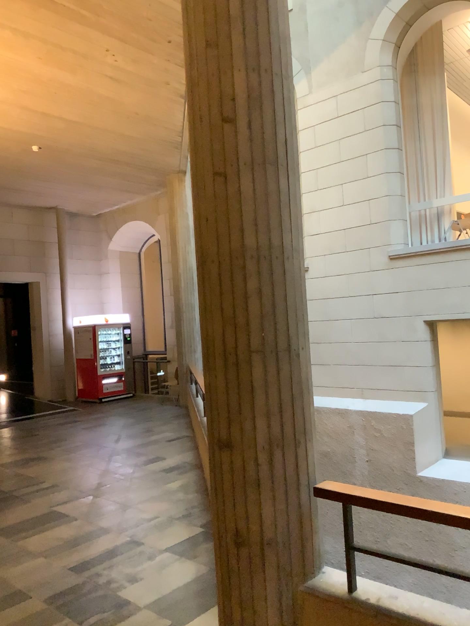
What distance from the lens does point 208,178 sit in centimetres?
244

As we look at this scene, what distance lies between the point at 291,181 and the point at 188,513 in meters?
3.24

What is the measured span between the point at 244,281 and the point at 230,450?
2.56 feet

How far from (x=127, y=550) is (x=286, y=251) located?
8.98 ft

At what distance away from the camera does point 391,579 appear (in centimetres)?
233

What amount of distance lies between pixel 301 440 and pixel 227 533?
1.78 feet

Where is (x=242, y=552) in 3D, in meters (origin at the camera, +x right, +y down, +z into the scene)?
(0.04, 1.12, 2.37)

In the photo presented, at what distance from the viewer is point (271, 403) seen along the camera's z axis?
7.73ft

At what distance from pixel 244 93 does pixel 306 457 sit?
5.66 feet

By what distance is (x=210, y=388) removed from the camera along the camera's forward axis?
2.49 metres

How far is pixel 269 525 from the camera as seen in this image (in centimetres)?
233

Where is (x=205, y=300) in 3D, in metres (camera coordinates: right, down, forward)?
(-0.13, -0.03, 2.45)

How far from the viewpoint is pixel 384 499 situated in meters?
2.15

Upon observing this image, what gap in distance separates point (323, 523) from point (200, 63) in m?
2.27

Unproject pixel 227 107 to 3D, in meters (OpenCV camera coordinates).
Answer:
(-0.03, -0.92, 2.40)

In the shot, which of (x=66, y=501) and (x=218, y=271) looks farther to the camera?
(x=66, y=501)

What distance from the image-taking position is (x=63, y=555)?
3852mm

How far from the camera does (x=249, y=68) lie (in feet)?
7.86

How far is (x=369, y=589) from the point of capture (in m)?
2.24
